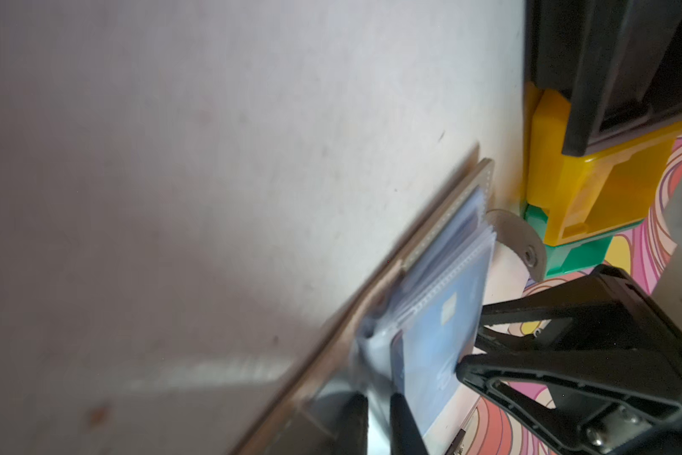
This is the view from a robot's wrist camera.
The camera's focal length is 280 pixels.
How far from the camera would you say the yellow bin at [594, 193] is?

0.17 meters.

Tell me the up/down offset of the yellow bin at [594, 193] relative to the end effector's line of sight in the wrist image.

0.04 meters up.

right of the claw: the yellow bin at [594, 193]?

Yes.

